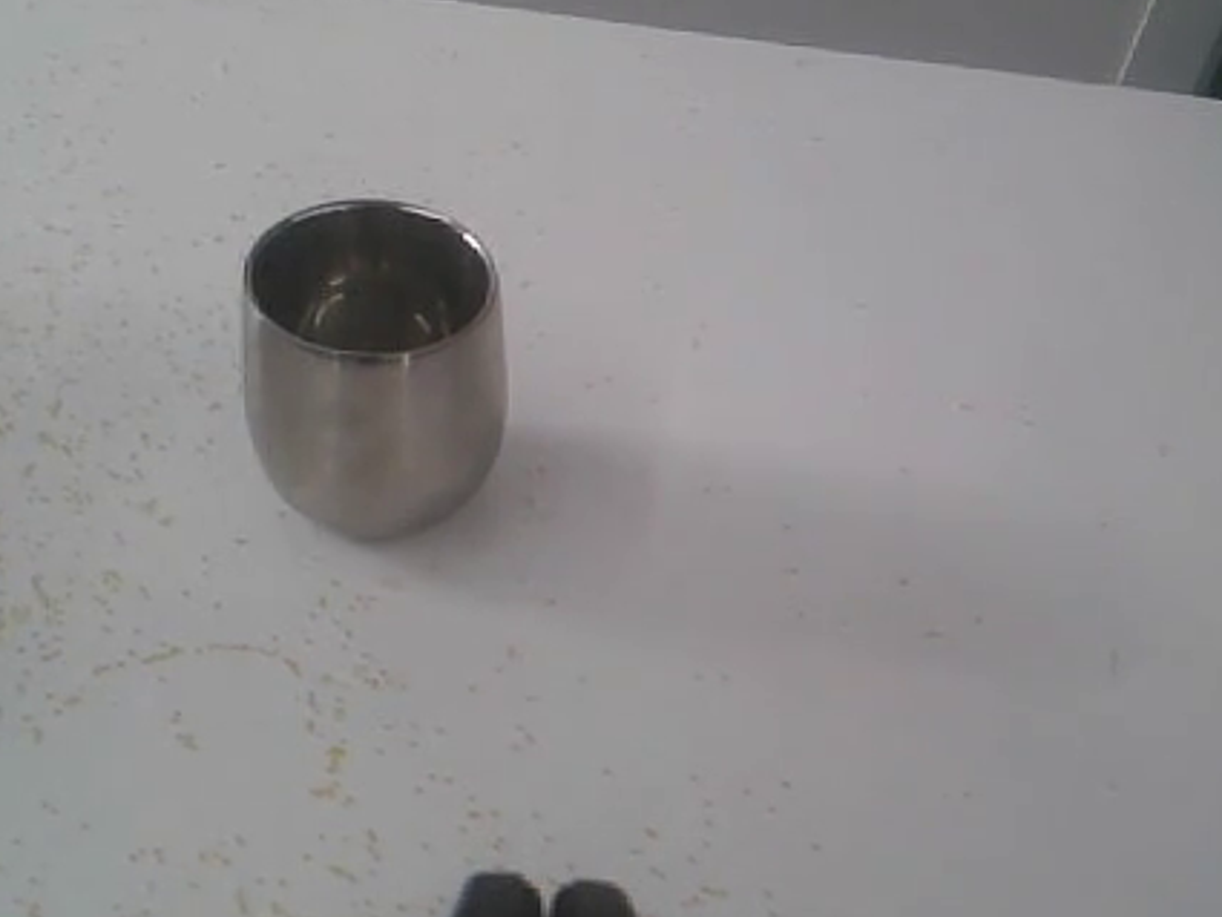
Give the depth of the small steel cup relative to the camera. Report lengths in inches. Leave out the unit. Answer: 16.0
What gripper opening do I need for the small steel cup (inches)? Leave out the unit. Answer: 2.7
